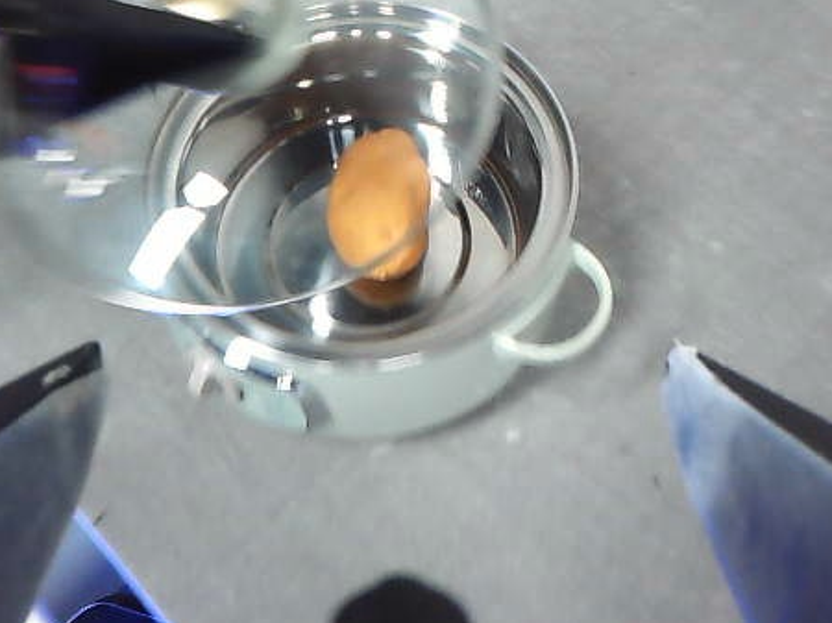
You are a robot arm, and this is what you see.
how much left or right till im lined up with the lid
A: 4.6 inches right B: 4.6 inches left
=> B
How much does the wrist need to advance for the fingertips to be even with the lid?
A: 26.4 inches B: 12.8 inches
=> B
